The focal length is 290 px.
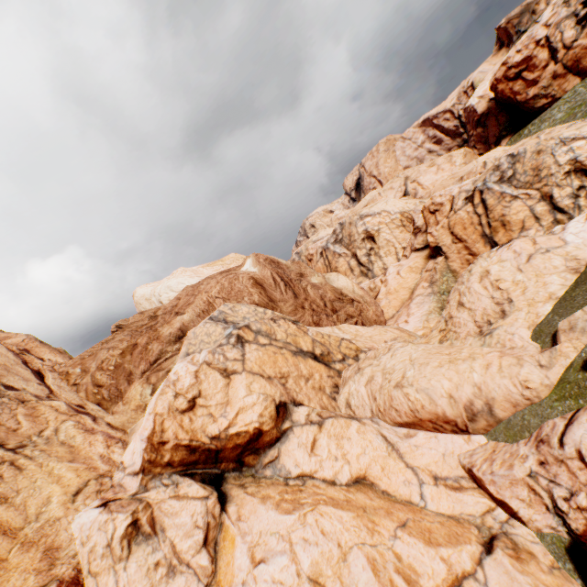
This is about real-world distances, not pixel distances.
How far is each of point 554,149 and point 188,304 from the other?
27.2 metres

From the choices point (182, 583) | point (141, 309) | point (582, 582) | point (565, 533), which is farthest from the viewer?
point (141, 309)

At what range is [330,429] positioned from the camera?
31.9 ft

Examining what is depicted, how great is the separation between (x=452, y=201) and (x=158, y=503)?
30.2 metres

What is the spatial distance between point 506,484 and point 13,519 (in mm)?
12501

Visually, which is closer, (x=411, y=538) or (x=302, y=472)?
(x=411, y=538)

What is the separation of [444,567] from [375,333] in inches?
596

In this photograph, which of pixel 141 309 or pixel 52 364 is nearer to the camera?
pixel 52 364

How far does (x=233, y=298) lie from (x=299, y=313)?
448 centimetres

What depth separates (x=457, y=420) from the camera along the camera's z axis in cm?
835

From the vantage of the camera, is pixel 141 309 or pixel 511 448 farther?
pixel 141 309

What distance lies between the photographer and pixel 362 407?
11078mm

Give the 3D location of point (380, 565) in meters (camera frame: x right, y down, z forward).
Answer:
(1.82, 5.70, 6.15)

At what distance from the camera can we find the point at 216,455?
31.4ft

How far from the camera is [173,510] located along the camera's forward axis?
8188 mm

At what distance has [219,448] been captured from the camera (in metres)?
9.44

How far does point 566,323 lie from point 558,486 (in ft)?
12.4

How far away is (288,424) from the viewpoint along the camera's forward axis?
10.2m

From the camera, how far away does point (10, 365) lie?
47.6 ft

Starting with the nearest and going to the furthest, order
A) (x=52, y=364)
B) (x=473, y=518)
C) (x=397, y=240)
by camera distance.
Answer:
(x=473, y=518), (x=52, y=364), (x=397, y=240)

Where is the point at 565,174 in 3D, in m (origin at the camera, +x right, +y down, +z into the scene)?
(18.33, -8.01, 19.78)

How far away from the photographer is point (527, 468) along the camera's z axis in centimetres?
648

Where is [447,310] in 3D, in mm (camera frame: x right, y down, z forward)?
(6097, 673, 11648)
